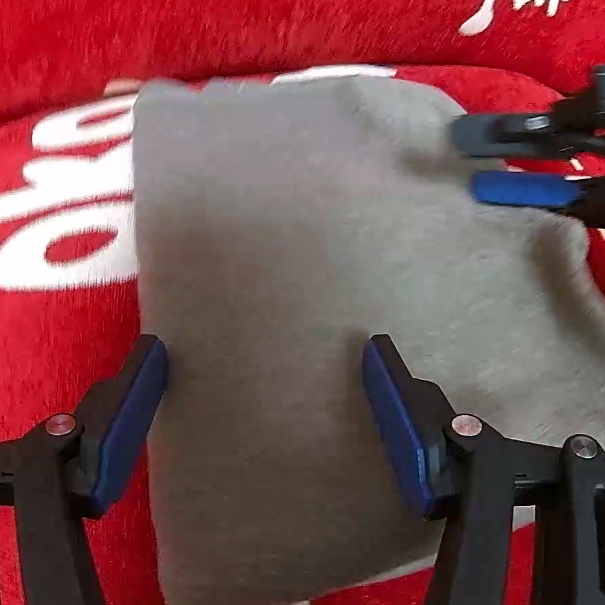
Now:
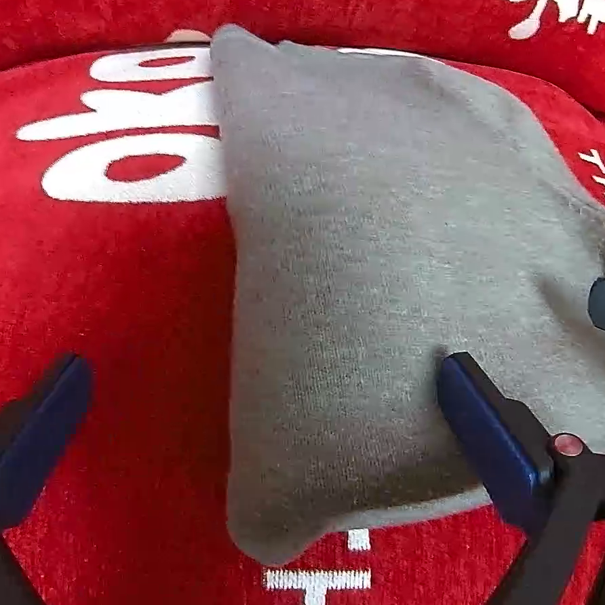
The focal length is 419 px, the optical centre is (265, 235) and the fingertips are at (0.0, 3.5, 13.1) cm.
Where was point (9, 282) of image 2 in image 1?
out of view
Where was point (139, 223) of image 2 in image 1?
[76, 308]
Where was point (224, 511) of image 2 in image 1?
[161, 585]
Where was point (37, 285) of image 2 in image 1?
out of view
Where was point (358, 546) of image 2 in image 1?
out of view
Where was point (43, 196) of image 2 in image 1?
out of view
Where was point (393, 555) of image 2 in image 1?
out of view
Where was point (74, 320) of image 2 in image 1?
[27, 410]
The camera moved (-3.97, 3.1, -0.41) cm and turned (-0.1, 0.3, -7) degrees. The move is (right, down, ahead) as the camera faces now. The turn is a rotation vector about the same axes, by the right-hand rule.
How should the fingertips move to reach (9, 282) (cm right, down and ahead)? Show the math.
Match in image 1: out of view, so can't triangulate
Depth ~ 17.4 cm
Right of the camera ~ -12.3 cm
Down from the camera ~ 2.2 cm
Offset = (right, down, depth) - fingertips = (-12.3, 2.2, 17.4) - (0.0, 3.5, 13.1) = (-12.3, -1.3, 4.3) cm
Would the fingertips close on that exact spot? no
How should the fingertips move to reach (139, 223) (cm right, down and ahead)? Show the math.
Match in image 1: (76, 308)
Lens distortion: too large to triangulate
Depth ~ 20.0 cm
Right of the camera ~ -6.2 cm
Down from the camera ~ -0.6 cm
Offset = (right, down, depth) - fingertips = (-6.2, -0.6, 20.0) - (0.0, 3.5, 13.1) = (-6.2, -4.1, 6.9) cm
Would the fingertips close on that exact spot? no
